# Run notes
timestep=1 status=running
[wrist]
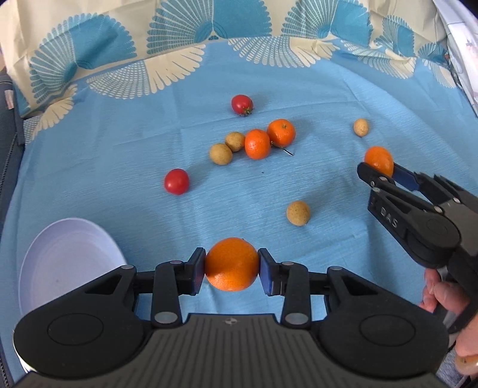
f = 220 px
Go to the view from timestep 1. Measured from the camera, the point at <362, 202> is 245 mm away.
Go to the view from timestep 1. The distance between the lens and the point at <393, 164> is 196 mm.
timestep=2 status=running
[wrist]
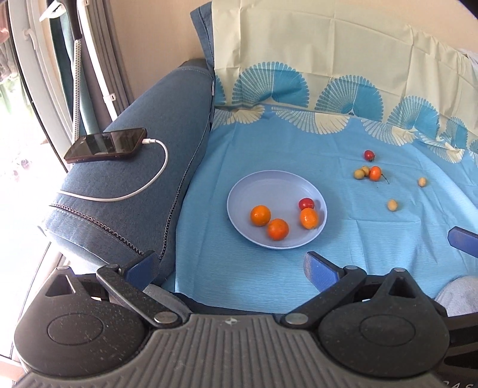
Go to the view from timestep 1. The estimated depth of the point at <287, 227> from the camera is 238 mm.
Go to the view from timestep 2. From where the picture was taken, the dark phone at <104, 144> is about 331 mm away.
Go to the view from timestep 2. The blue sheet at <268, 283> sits 342 mm from the camera.
